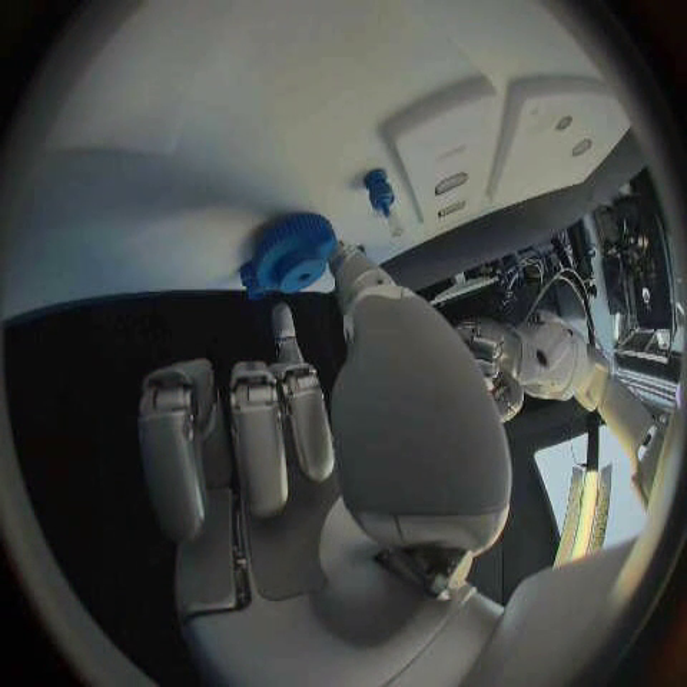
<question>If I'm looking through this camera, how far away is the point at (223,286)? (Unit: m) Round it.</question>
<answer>0.16 m.</answer>
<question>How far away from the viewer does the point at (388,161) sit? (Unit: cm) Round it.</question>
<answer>8 cm.</answer>
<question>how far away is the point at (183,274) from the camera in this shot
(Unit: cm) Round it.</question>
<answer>11 cm.</answer>
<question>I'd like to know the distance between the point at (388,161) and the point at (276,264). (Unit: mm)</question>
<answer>83 mm.</answer>
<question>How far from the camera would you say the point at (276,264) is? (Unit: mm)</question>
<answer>118 mm.</answer>
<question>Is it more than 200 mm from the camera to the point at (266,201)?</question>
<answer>No.</answer>
